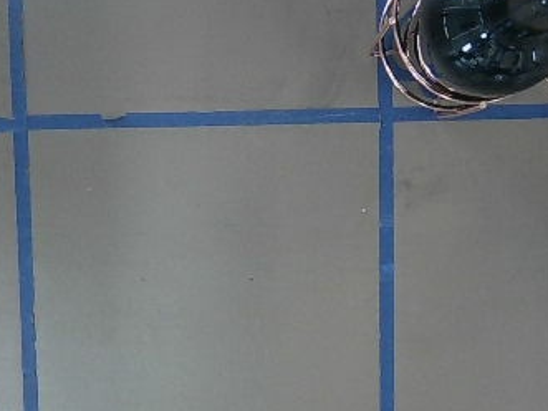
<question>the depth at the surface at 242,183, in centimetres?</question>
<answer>Approx. 51.9 centimetres</answer>
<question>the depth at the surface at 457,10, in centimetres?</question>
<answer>Approx. 33.9 centimetres</answer>
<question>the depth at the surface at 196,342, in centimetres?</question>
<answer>Approx. 52.8 centimetres</answer>
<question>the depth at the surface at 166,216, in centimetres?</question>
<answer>Approx. 52.2 centimetres</answer>
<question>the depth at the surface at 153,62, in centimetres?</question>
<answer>Approx. 51.5 centimetres</answer>
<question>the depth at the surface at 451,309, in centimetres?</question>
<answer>Approx. 52.1 centimetres</answer>
